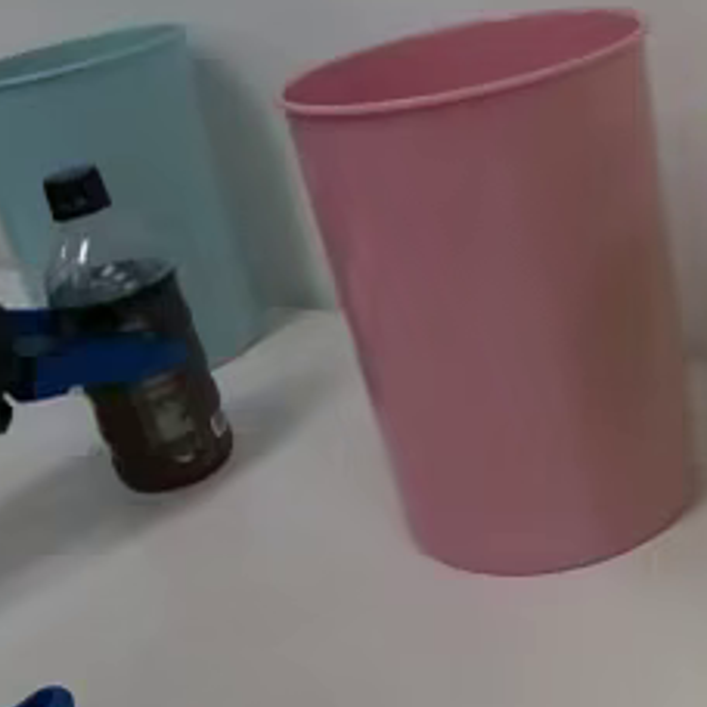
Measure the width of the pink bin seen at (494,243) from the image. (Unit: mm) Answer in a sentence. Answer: The pink bin seen at (494,243) measures 132 millimetres across.
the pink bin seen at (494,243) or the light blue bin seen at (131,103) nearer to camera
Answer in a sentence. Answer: Depth-wise, of the pink bin seen at (494,243) and the light blue bin seen at (131,103), the nearer is the pink bin.
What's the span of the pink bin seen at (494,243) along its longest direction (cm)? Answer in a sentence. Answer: A ruler laid along the pink bin seen at (494,243) would read about 25 centimetres.
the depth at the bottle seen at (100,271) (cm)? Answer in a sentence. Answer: The depth of the bottle seen at (100,271) is 62 centimetres.
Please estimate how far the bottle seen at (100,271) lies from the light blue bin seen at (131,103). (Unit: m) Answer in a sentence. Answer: Going straight from the bottle seen at (100,271) to the light blue bin seen at (131,103) covers 0.17 metres.
